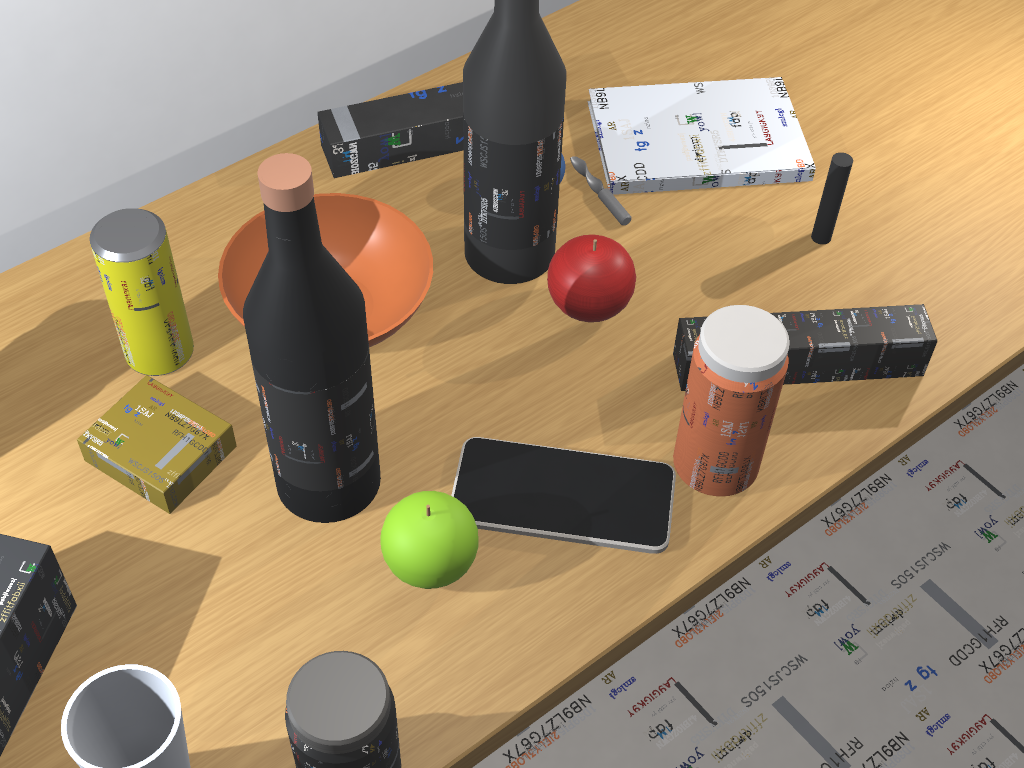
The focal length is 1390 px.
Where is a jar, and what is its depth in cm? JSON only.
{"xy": [342, 714], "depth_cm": 77.5}
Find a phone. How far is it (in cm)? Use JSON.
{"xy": [566, 494], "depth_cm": 99.6}
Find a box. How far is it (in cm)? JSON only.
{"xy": [157, 443], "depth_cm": 99.3}
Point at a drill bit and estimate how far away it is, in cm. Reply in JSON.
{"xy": [602, 192], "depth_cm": 119.1}
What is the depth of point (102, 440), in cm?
99.3
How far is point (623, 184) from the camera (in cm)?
119.6
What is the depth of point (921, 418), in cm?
105.7
